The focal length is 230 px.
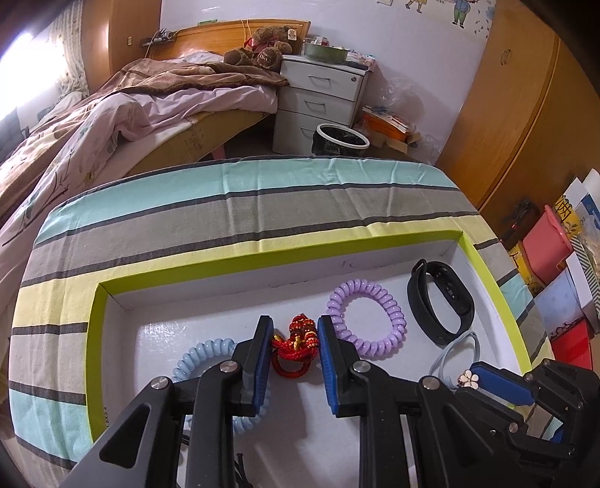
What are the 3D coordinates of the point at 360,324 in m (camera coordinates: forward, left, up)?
(0.140, -0.040, -0.040)

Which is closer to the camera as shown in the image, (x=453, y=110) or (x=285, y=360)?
(x=285, y=360)

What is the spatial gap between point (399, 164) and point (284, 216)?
0.201 meters

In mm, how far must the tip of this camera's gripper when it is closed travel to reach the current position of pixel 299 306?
13

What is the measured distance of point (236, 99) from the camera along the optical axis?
68.9 cm

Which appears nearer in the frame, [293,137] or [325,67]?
[325,67]

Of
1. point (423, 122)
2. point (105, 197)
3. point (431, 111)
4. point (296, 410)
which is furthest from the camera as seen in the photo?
point (423, 122)

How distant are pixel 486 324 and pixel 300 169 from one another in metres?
0.238

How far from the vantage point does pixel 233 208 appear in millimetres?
185

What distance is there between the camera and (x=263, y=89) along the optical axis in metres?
0.792

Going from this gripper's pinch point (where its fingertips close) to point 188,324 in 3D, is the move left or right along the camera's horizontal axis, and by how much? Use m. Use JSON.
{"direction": "left", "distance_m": 0.065}

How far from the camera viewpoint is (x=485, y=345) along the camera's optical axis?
0.460 ft

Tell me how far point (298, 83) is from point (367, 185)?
38.94 inches

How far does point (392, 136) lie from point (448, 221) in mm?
1176

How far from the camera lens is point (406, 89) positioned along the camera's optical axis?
3.246 feet

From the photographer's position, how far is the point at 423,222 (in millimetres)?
218

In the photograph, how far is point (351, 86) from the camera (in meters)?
0.800

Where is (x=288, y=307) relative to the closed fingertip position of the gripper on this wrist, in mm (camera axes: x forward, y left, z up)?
(10, 6, 7)

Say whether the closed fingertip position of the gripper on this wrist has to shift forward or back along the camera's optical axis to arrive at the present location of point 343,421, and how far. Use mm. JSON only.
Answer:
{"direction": "back", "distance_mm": 27}

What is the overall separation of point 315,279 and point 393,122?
1.364 m

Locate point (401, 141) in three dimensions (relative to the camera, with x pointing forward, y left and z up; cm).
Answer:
(111.7, -60.6, 71.1)

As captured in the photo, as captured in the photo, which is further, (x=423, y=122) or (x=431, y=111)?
(x=423, y=122)

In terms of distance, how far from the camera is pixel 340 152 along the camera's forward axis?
863 mm

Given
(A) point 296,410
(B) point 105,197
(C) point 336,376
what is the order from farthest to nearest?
(B) point 105,197 → (A) point 296,410 → (C) point 336,376

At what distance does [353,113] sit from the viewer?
933mm

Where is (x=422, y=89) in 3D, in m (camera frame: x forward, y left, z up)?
(0.950, -0.765, 1.061)
